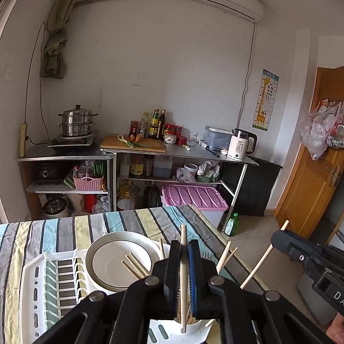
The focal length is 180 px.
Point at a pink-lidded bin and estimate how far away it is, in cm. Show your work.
Pixel: (194, 196)
Edge pixels: (163, 186), (224, 211)
Span in the image = sqrt((224 - 163)^2 + (211 - 186)^2) = 66 px
True span ≈ 58.3 cm
Depth = focal length * true span / span in the image = 180 * 58.3 / 66 = 159.0 cm
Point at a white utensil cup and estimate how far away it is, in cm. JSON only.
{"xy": [190, 328], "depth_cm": 24.3}
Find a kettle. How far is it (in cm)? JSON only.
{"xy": [241, 145], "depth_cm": 125.9}
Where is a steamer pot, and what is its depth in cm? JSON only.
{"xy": [77, 121], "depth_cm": 98.0}
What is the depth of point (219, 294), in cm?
7.1
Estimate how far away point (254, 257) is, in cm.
143.5
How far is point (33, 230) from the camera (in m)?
0.386
